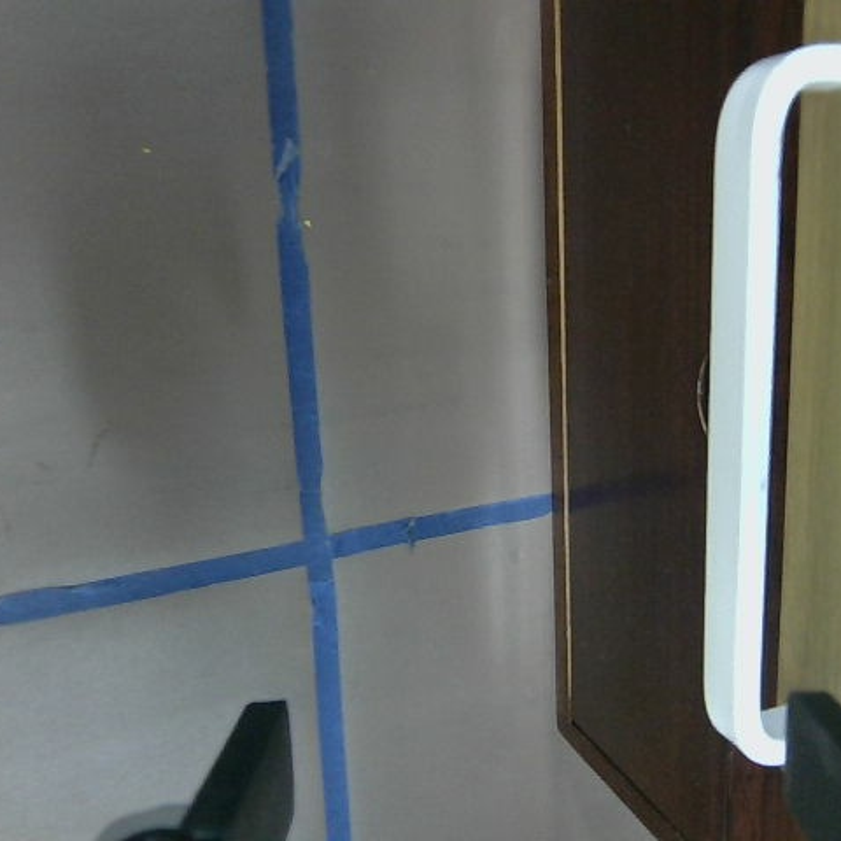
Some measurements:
gripper move to the white handle (L/R, U/D, F/B) ... 4.7 cm right / 12.2 cm up / 1.7 cm forward
